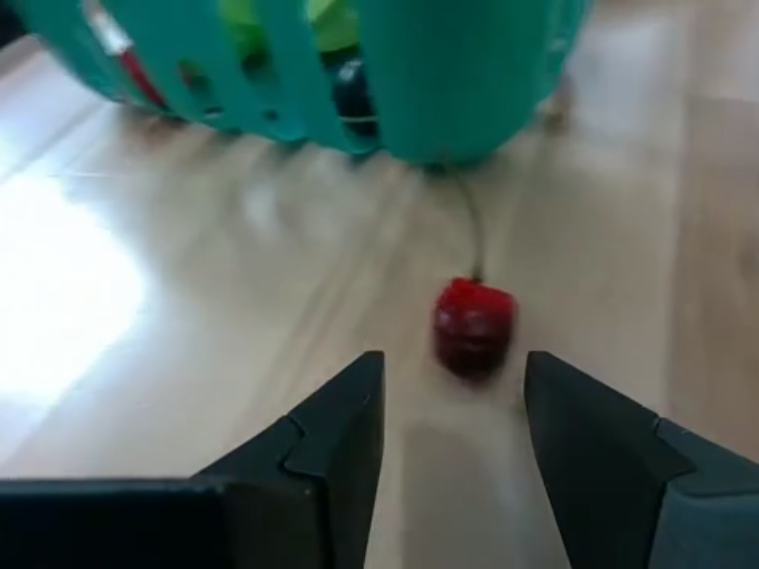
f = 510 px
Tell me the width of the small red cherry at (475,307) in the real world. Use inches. 0.7
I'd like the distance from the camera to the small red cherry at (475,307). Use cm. 11.3
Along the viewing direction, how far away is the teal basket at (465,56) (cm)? 12.4
